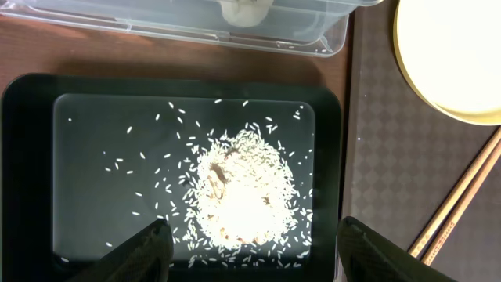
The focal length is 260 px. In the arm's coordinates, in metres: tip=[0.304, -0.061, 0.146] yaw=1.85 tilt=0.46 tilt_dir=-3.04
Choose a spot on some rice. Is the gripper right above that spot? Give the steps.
Rice: at (236, 197)
Spot straight below the gripper: (237, 176)
Gap right in the image ≈ 0.000 m
Gap up in the image ≈ -0.020 m
Image right, in the arm's axes = (cos(yaw), sin(yaw)) = (cos(1.85), sin(1.85)) = (-0.276, 0.961)
Image up, in the arm's axes = (-sin(yaw), cos(yaw)) = (-0.961, -0.276)
Move = gap right × image right + gap up × image up = 0.000 × (-0.276, 0.961) + (-0.020) × (-0.961, -0.276) = (0.019, 0.006) m
Goal = tip + move = (0.304, -0.061) + (0.019, 0.006) = (0.323, -0.055) m
Distance to move = √(0.019² + 0.006²) = 0.01992 m
Lined up (within 0.02 m)? 0.01992 < 0.02, so yes
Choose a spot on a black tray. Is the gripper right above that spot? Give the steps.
Black tray: at (31, 157)
Spot straight below the gripper: (237, 176)
Gap right in the image ≈ -0.175 m
Gap up in the image ≈ 0.017 m
Image right, in the arm's axes = (cos(yaw), sin(yaw)) = (cos(1.85), sin(1.85)) = (-0.276, 0.961)
Image up, in the arm's axes = (-sin(yaw), cos(yaw)) = (-0.961, -0.276)
Move = gap right × image right + gap up × image up = -0.175 × (-0.276, 0.961) + 0.017 × (-0.961, -0.276) = (0.032, -0.173) m
Goal = tip + move = (0.304, -0.061) + (0.032, -0.173) = (0.336, -0.234) m
Distance to move = √(0.032² + (-0.173)²) = 0.176 m
Lined up (within 0.02 m)? 0.176 ≥ 0.02, so no
